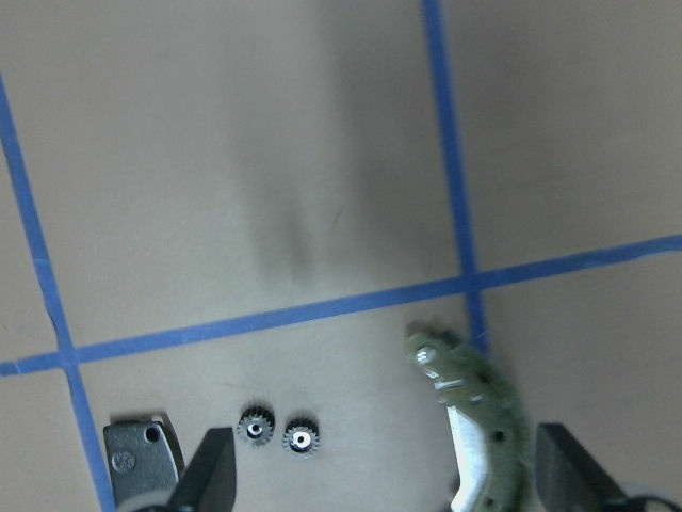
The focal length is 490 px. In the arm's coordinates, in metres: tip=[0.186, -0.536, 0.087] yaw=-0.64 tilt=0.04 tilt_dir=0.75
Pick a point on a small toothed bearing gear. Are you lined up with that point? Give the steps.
Small toothed bearing gear: pixel (257, 424)
Spot straight below the gripper: (365, 341)
Gap right in the image ≈ -0.063 m
Gap up in the image ≈ -0.046 m
Image right, in the arm's axes = (cos(yaw), sin(yaw)) = (cos(-0.64), sin(-0.64)) = (0.802, -0.597)
Image up, in the arm's axes = (-sin(yaw), cos(yaw)) = (0.597, 0.802)
Move = gap right * image right + gap up * image up = -0.063 * (0.802, -0.597) + (-0.046) * (0.597, 0.802) = (-0.078, 0.001) m
New position = tip + move = (0.186, -0.536) + (-0.078, 0.001) = (0.108, -0.535) m
Distance to move = sqrt((-0.078)^2 + 0.001^2) = 0.078 m
Lined up (within 0.02 m)? 0.078 >= 0.02, so no
